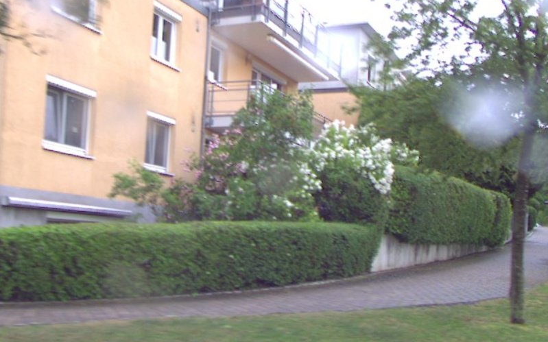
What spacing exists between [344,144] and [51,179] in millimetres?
6393

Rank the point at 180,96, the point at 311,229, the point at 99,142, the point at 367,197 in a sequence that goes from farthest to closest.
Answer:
1. the point at 180,96
2. the point at 99,142
3. the point at 367,197
4. the point at 311,229

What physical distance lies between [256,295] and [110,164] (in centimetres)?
636

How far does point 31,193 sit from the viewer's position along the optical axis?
43.7ft

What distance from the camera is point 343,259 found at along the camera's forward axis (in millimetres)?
13399

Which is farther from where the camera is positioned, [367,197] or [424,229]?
[424,229]

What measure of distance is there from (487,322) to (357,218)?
6.76m

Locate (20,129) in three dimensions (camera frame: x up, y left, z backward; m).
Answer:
(0.80, 4.99, -13.04)

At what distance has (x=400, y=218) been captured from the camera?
15.9 metres

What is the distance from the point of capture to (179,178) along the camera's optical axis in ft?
60.2

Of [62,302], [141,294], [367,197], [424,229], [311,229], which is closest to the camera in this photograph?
[62,302]

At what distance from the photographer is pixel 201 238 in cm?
1090

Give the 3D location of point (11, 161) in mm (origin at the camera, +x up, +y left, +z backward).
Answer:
(188, 5088, -12804)

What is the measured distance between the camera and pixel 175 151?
724 inches

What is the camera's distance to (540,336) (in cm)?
718

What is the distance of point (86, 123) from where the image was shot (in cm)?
1520

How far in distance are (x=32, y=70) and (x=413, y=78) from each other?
8080mm

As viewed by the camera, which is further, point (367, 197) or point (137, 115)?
point (137, 115)

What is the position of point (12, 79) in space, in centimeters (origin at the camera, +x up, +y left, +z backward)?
(170, 506, -1289)

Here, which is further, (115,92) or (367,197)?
(115,92)

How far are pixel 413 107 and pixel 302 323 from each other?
2756 millimetres

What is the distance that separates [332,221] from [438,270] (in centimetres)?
396

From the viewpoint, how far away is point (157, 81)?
57.5 feet
